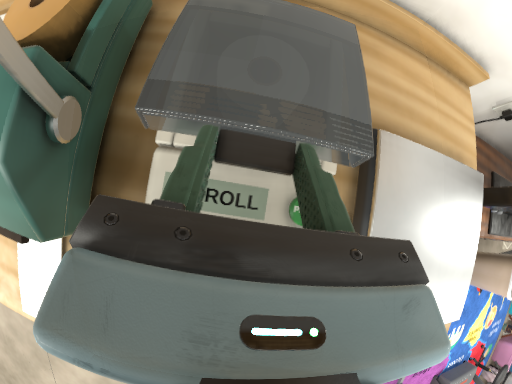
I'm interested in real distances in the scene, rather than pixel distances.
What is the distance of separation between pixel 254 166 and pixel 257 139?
0.058 ft

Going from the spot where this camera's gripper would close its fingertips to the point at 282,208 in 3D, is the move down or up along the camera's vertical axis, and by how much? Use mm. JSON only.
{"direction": "down", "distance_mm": 42}

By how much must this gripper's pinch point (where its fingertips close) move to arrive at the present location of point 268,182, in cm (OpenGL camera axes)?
(1.0, -2.0, -4.5)

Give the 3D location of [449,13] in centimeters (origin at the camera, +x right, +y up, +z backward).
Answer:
(35.0, 32.3, -24.4)

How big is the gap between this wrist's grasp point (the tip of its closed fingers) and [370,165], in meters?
0.199

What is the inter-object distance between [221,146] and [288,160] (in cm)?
4.2

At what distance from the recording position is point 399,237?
0.274 meters

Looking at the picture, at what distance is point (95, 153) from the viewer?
251 millimetres

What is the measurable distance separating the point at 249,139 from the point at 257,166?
0.059 feet

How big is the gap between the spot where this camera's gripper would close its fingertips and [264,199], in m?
0.056

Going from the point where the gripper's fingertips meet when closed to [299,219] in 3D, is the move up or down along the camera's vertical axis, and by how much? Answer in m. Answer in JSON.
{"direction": "down", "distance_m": 0.050}

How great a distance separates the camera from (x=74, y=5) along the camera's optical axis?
145 millimetres

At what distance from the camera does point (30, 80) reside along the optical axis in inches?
3.95

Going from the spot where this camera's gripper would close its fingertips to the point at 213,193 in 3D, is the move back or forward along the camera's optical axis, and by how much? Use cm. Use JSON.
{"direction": "forward", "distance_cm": 3.8}

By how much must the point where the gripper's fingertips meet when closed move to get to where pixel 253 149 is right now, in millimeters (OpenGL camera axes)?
(-2, -2, 6)

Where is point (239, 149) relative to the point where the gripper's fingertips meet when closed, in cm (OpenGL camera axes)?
(-1.0, -0.3, 0.8)

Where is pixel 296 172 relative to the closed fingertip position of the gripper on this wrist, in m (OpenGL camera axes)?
(0.024, -0.016, 0.006)

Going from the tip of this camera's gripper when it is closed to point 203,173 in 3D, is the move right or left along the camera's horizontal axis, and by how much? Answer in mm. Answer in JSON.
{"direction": "left", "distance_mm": 23}

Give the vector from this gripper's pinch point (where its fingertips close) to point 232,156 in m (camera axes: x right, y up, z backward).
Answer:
(-0.014, -0.007, 0.009)

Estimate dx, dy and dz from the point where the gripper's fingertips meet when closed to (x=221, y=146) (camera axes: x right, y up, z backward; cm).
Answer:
(-2.1, -0.1, 0.9)
